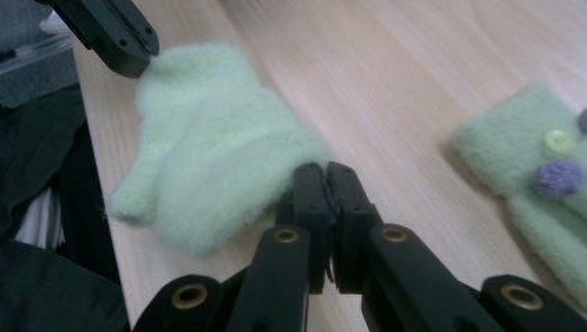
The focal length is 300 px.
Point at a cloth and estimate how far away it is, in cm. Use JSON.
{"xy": [224, 141], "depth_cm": 12.0}
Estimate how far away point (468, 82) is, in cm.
17.0
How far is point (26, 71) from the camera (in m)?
1.091
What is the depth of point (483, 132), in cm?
13.8
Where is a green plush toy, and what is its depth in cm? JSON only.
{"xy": [521, 147], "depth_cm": 13.4}
